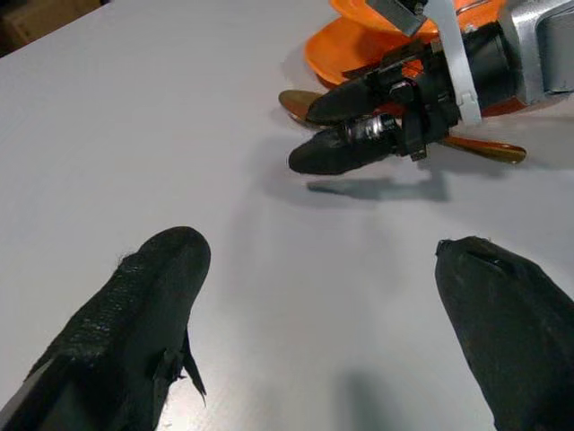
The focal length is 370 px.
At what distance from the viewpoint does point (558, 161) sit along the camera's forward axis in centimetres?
24.9

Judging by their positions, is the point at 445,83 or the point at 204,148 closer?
the point at 445,83

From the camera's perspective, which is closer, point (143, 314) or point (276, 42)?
point (143, 314)

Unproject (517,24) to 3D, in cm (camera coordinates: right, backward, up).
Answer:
(10.9, -17.8, 9.2)

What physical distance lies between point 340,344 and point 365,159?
0.109m

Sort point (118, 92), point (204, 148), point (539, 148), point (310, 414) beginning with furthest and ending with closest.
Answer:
point (118, 92)
point (204, 148)
point (539, 148)
point (310, 414)

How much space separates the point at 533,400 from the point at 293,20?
46.3 centimetres

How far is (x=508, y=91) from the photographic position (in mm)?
202

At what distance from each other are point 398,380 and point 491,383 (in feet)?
0.357

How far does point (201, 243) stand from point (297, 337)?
0.121 m

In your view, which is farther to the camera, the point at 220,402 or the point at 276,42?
the point at 276,42

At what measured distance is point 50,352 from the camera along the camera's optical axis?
0.198 feet

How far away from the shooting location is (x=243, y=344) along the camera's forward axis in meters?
0.201

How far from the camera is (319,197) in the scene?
0.849 feet

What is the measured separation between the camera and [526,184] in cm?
24.0

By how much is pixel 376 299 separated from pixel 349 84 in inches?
5.89

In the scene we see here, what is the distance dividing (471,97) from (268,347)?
17.1cm

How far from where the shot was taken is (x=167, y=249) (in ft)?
0.269

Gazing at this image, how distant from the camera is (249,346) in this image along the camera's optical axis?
0.199m

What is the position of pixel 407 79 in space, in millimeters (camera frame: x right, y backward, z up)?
(69, -221, 82)

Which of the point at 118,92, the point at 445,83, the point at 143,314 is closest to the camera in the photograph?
the point at 143,314

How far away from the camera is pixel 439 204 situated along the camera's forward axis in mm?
240

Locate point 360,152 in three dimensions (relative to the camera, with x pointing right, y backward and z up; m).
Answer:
(0.041, -0.223, 0.038)
